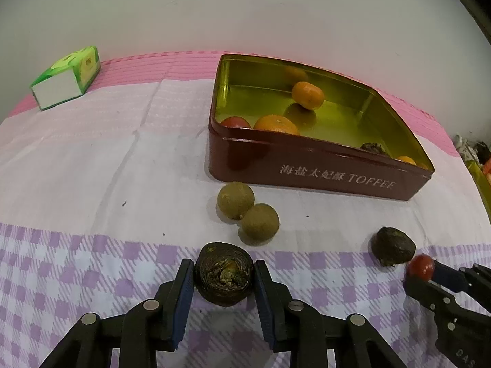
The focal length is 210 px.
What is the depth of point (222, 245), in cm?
11.9
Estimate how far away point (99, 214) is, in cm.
14.2
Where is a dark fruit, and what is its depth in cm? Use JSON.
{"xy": [224, 266], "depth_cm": 10.9}
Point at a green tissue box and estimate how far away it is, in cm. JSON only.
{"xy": [68, 79], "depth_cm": 21.4}
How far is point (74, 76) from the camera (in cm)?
21.7
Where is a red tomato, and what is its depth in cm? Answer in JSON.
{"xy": [239, 120], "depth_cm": 16.4}
